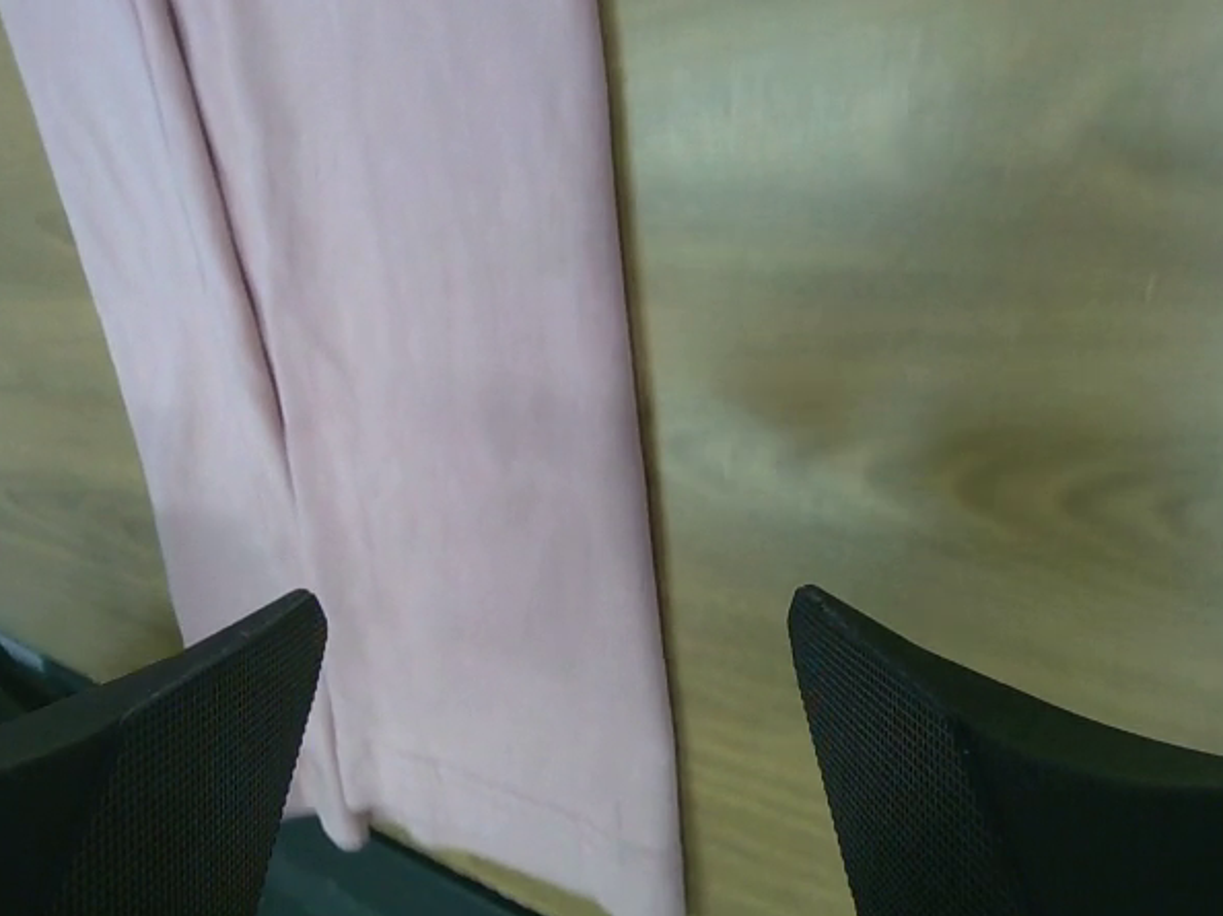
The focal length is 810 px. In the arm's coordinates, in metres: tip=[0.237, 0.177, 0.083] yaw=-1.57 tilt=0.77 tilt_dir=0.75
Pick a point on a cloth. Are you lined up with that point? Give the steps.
Cloth: pixel (342, 204)
Spot straight below the gripper: (712, 499)
Offset right in the picture ~ -0.121 m
Offset up in the picture ~ 0.072 m
Picture right, in the arm's axes = (cos(yaw), sin(yaw)) = (cos(-1.57), sin(-1.57)) = (0.001, -1.000)
Picture up, in the arm's axes = (-sin(yaw), cos(yaw)) = (1.000, 0.001)
Move = offset right * picture right + offset up * picture up = -0.121 * (0.001, -1.000) + 0.072 * (1.000, 0.001) = (0.072, 0.121) m
New position = tip + move = (0.237, 0.177) + (0.072, 0.121) = (0.309, 0.298) m
Length of the move = sqrt(0.072**2 + 0.121**2) = 0.141 m
Lined up (within 0.02 m)? 0.141 >= 0.02, so no
